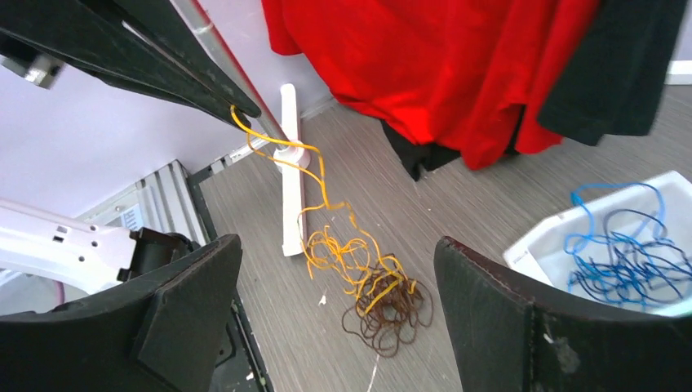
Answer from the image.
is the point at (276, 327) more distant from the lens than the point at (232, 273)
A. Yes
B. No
A
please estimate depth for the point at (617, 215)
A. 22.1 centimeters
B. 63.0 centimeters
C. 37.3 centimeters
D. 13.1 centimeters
C
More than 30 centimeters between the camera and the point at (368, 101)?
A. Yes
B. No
A
